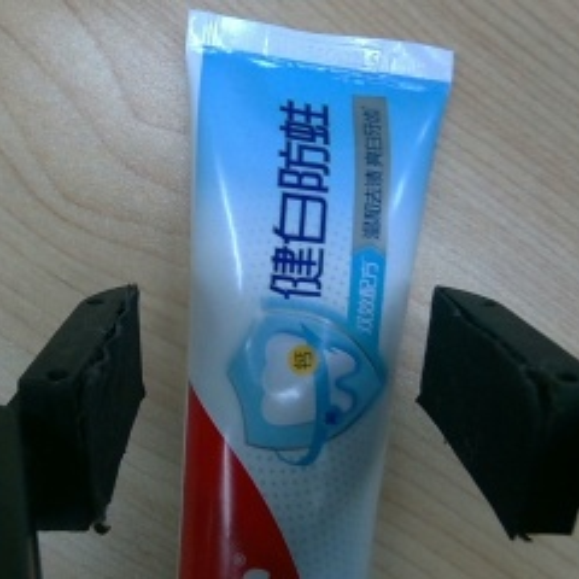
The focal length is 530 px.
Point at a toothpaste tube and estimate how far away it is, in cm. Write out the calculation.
Location: (319, 107)
Edge pixels: (190, 295), (405, 298)
Size in the image = √((405 − 190)² + (298 − 295)²) = 215 px
Actual size ≈ 4.3 cm
Distance from the camera = focal length × actual size / size in the image = 530 × 4.3 / 215 = 10.6 cm
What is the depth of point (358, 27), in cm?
12.0
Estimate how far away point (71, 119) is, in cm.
12.0
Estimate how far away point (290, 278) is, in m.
0.102
